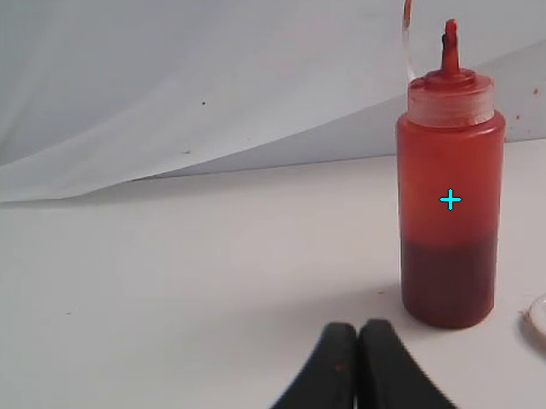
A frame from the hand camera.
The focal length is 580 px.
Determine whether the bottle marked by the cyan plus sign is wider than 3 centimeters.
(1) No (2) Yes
(2)
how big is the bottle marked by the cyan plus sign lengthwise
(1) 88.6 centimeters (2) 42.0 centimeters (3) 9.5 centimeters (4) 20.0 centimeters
(4)
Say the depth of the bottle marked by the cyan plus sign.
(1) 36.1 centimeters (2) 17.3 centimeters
(1)
